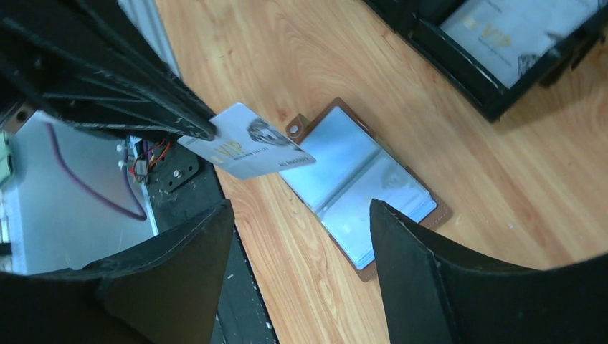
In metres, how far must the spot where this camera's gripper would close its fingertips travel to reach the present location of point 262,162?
0.047

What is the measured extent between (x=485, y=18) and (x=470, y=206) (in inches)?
6.56

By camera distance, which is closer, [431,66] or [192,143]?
[192,143]

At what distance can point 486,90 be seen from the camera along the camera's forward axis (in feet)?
0.765

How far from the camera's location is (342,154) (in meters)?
0.309

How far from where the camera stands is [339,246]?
0.999ft

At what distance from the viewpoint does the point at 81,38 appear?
12.2cm

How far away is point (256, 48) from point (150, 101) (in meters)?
0.271

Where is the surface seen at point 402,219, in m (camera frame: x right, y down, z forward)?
(0.037, 0.018, 0.110)

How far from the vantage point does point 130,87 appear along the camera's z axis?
0.147 meters

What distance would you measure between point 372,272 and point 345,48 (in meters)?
0.236

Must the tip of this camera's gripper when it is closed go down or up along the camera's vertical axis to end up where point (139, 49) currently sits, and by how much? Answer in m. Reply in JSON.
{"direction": "up", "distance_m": 0.073}

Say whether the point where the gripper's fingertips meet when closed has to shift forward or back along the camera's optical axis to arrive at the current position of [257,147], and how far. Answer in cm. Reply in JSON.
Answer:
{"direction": "forward", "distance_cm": 2.3}

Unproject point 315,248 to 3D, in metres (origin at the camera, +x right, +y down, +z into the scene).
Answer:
(0.015, 0.082, 0.323)

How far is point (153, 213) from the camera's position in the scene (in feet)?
1.419

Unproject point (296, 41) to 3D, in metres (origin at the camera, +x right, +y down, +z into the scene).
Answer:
(-0.005, -0.155, 0.369)

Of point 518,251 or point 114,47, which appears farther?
point 518,251

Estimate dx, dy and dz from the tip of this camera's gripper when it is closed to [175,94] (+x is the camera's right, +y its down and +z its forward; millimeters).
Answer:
(-56, -55, 3)

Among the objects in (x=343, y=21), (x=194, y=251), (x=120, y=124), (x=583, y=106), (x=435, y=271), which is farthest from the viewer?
(x=343, y=21)

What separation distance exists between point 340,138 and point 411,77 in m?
0.091

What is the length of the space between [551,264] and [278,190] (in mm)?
253

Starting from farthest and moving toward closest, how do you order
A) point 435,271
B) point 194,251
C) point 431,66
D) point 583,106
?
1. point 431,66
2. point 583,106
3. point 194,251
4. point 435,271

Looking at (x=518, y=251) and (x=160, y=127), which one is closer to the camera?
(x=160, y=127)

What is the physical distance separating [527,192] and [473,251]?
21.6 centimetres

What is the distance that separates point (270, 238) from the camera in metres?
0.348

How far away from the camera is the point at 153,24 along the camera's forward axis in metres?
0.500

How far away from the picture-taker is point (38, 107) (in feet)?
0.504
